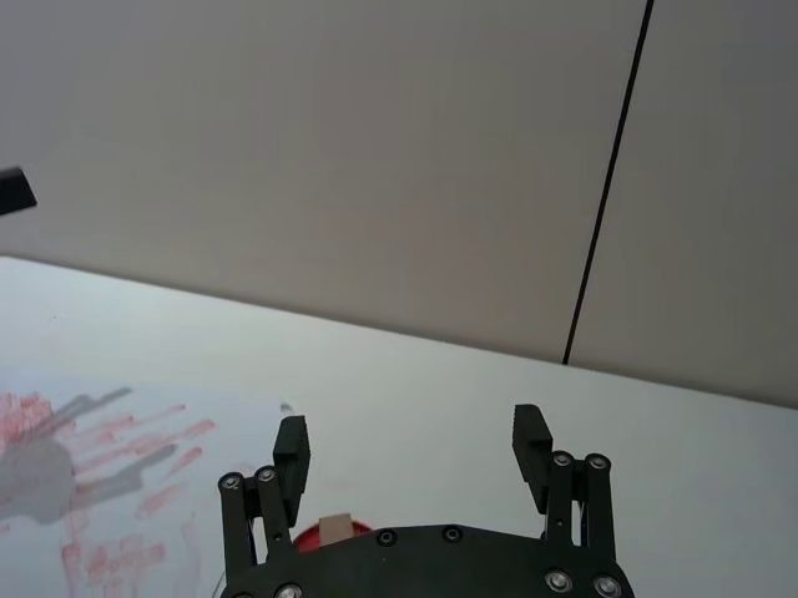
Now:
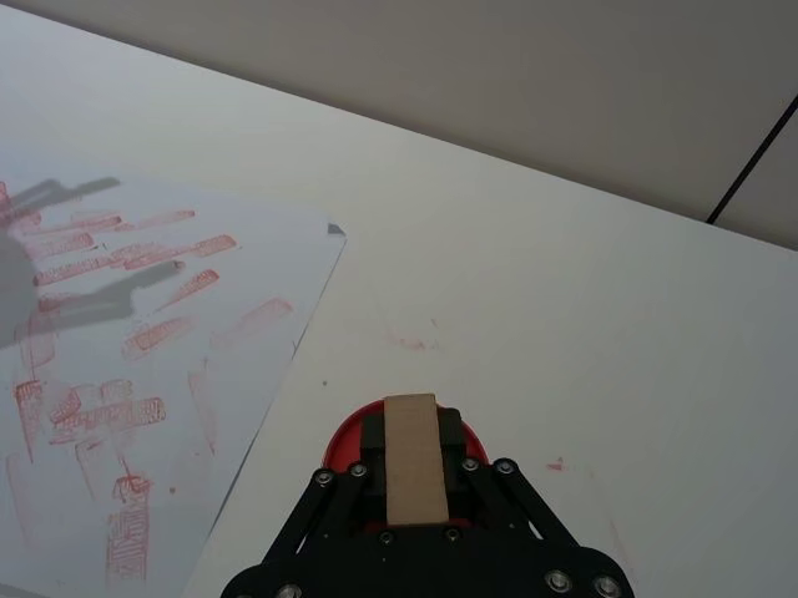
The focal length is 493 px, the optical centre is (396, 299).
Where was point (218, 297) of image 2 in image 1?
[202, 466]
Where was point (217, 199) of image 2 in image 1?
[201, 394]
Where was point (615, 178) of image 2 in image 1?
[491, 339]
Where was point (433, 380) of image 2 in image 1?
[353, 508]
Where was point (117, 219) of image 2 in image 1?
[130, 418]
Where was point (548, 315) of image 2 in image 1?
[438, 450]
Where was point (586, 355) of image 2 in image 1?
[464, 476]
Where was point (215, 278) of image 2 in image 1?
[200, 453]
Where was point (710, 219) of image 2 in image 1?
[564, 361]
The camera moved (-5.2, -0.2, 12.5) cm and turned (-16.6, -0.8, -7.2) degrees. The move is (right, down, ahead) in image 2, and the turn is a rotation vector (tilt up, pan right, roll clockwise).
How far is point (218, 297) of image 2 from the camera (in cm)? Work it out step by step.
Match in image 1: (202, 466)
Lens distortion: small
Corrected for the turn = (202, 466) rotated by (16.6, 0.8, 7.2) degrees = (209, 294)
Shift in x = 209 - 218 = -9 px, too small to triangulate
Depth ~ 25.0 cm
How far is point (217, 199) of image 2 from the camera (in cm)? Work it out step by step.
Match in image 1: (201, 394)
Lens distortion: small
Corrected for the turn = (201, 394) rotated by (16.6, 0.8, 7.2) degrees = (209, 226)
Shift in y = 226 - 199 = 27 px
Pixels from centre = 226 - 299 = -73 px
Depth = (focal length * move down - pixels from centre * move ahead) / shift = (493 * (-0.2) - (-73) * 12.5) / 27 = (-98.6 - (-912.5)) / 27 = 813.9 / 27 = 30.1 cm
